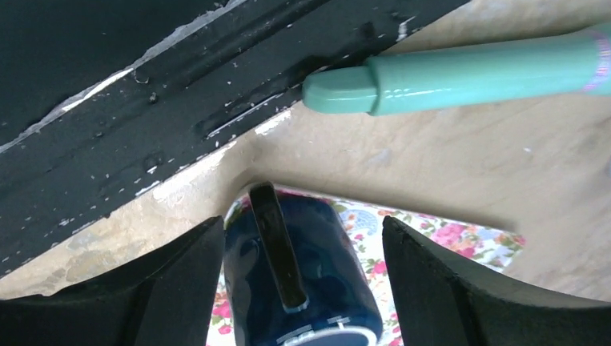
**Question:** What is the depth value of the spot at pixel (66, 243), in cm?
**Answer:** 21.0

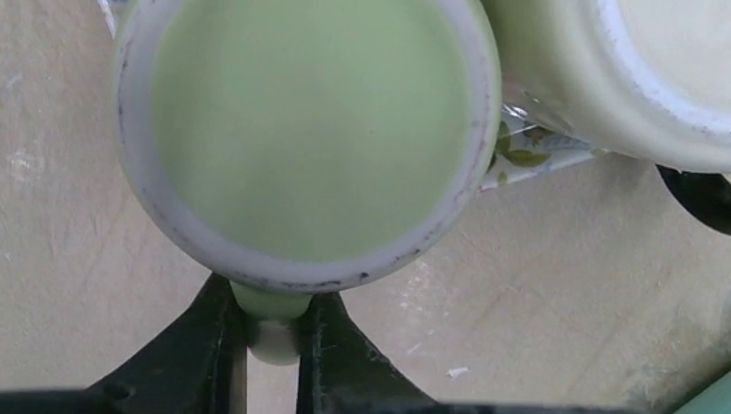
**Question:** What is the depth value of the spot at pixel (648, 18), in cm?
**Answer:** 10.3

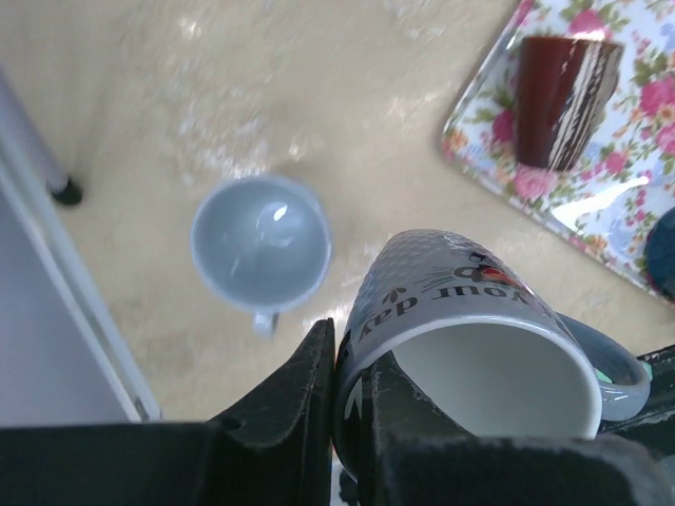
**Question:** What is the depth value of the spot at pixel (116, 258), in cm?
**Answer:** 38.5

